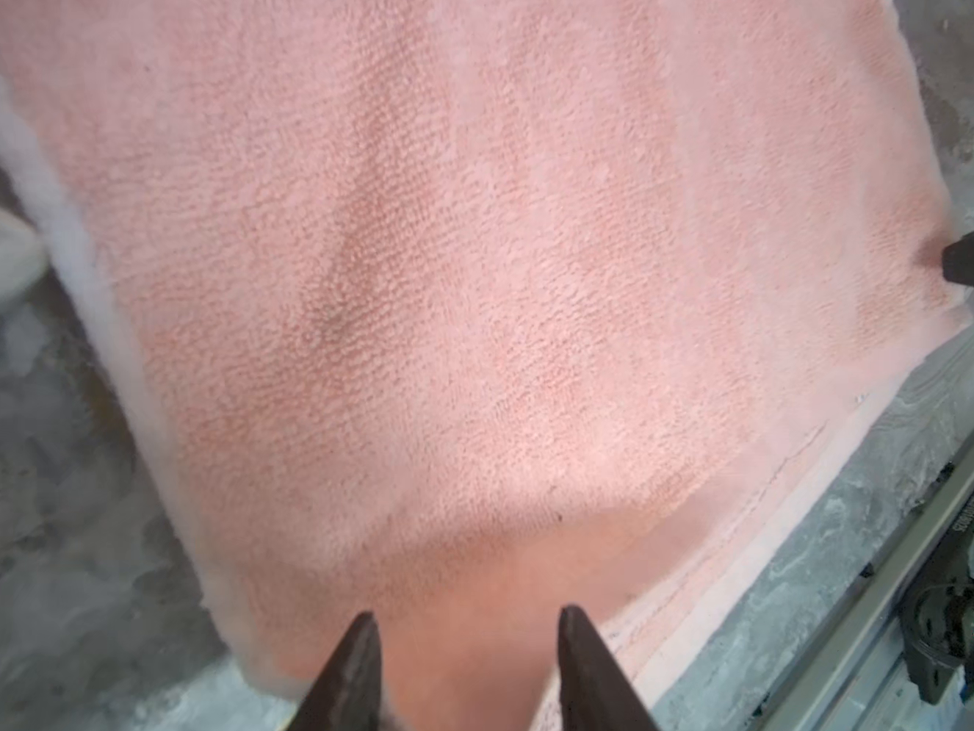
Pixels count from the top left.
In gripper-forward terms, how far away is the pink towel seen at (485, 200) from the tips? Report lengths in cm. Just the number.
6.6
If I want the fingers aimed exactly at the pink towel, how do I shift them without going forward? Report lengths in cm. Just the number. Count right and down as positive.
(0.6, -6.4)
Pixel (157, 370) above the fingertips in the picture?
yes
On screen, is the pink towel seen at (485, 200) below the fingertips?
no
